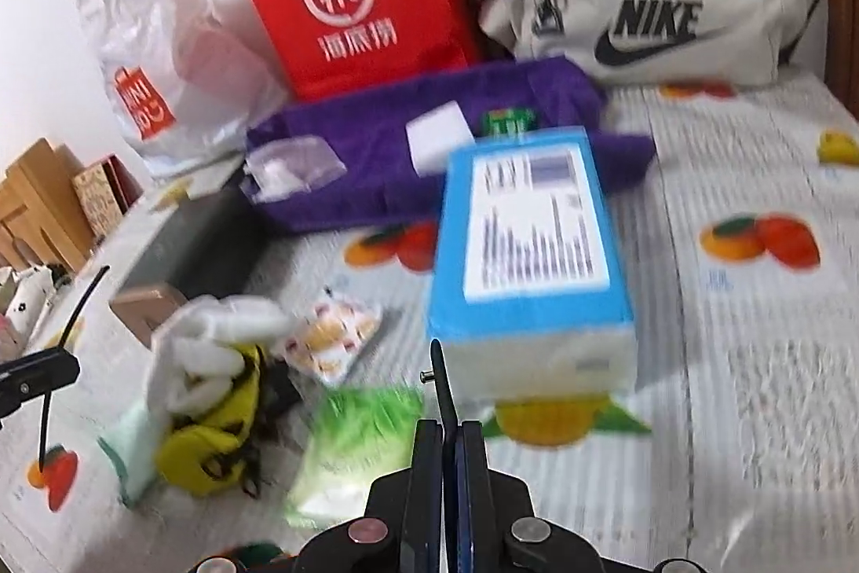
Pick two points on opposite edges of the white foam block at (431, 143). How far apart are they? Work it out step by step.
Real size ≈ 4.9 cm
Endpoints: (410, 152), (468, 128)
Size in the image = √((468 - 410)² + (152 - 128)²) = 63 px
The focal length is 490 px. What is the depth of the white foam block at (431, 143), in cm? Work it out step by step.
Distance = focal length × real size / size in the image = 490 × 4.9 / 63 = 38.1 cm
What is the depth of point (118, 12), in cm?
38.5
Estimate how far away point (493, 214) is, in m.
0.243
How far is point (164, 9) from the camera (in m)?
0.399
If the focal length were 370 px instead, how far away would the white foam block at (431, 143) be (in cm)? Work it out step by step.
Distance = focal length × real size / size in the image = 370 × 4.9 / 63 = 28.8 cm
